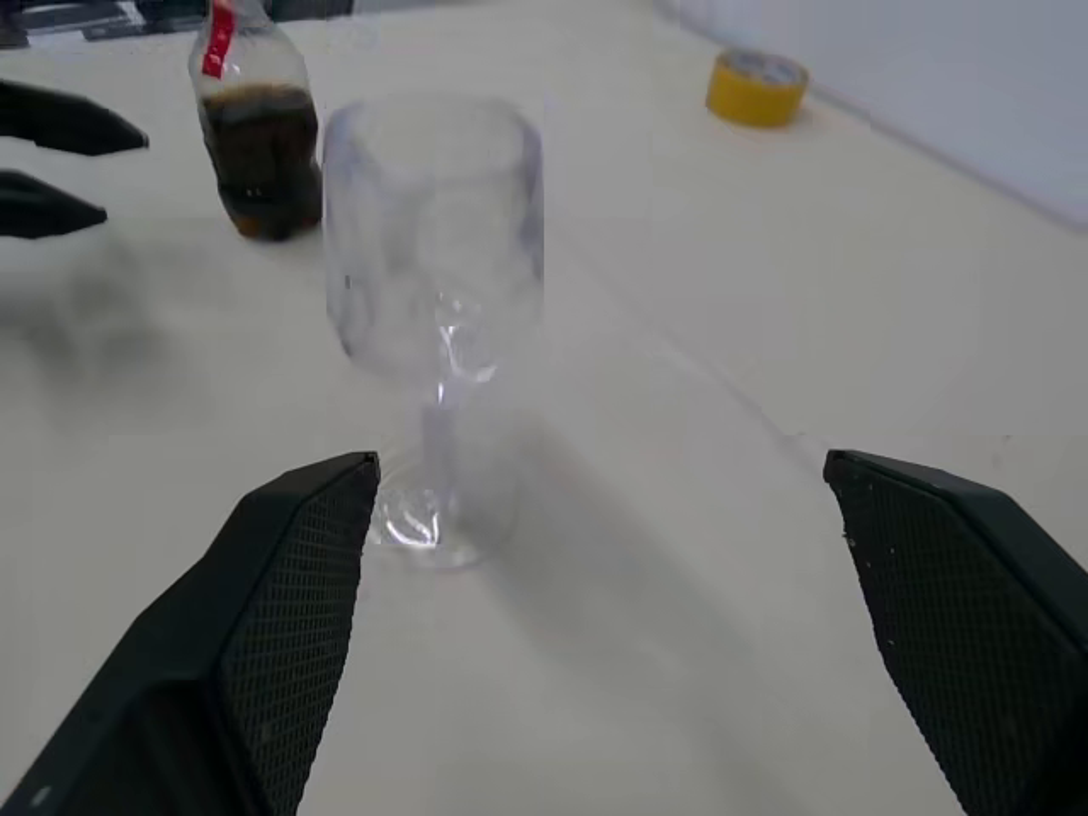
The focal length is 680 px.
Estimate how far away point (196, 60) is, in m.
0.351
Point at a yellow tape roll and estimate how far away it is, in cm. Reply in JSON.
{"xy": [757, 89], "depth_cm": 60.5}
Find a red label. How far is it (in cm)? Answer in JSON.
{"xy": [209, 63], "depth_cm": 34.7}
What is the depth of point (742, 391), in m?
0.358
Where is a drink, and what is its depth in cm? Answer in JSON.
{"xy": [259, 126], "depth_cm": 37.0}
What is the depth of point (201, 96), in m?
0.358
